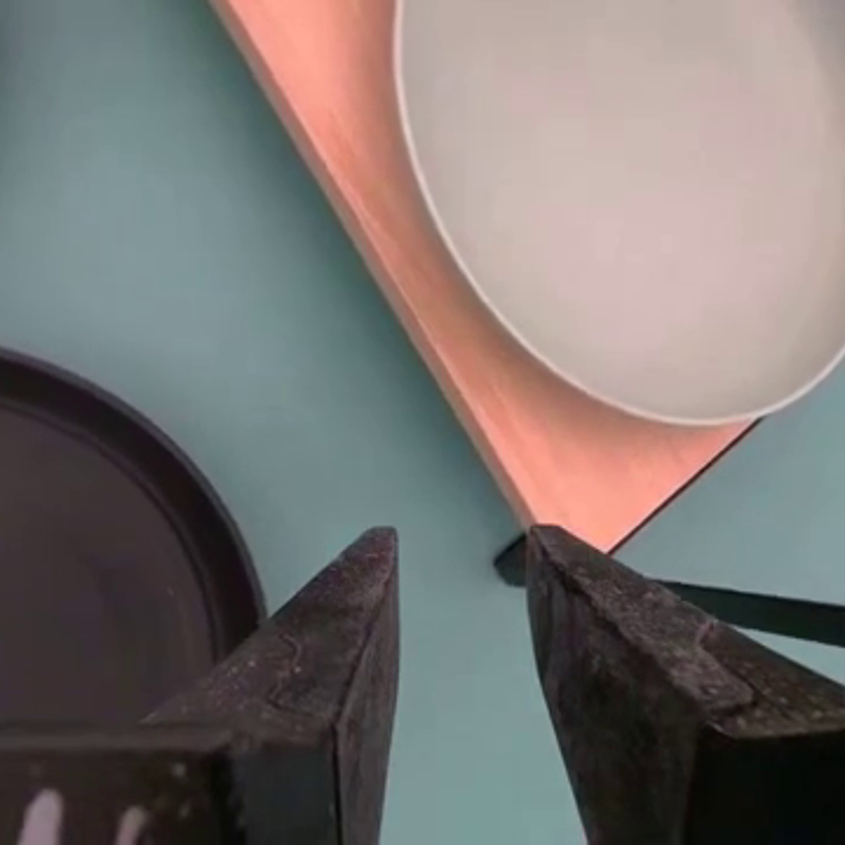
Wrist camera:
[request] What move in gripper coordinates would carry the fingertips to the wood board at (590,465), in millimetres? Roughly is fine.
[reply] Right 52 mm, down 45 mm, forward 142 mm
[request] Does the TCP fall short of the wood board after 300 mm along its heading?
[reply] No
